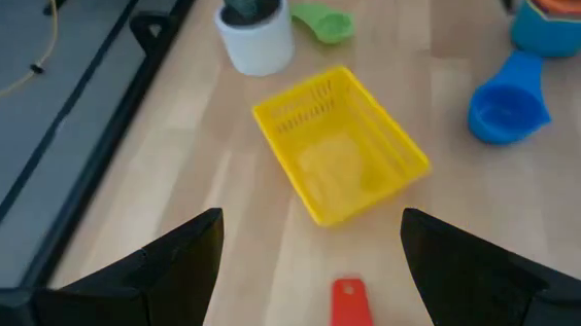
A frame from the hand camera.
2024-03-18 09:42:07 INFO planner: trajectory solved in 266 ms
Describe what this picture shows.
A robot gripper's two black fingers are open above a light wooden table with a yellow basket, a blue scoop, a green scoop or spoon, a small white pot and a red object on it.

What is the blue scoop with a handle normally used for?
Measuring or scooping ingredients

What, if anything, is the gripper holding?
Nothing

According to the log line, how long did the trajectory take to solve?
266 ms

how about the spot located at 322,23, is it farther than 820 mm from the camera
No.

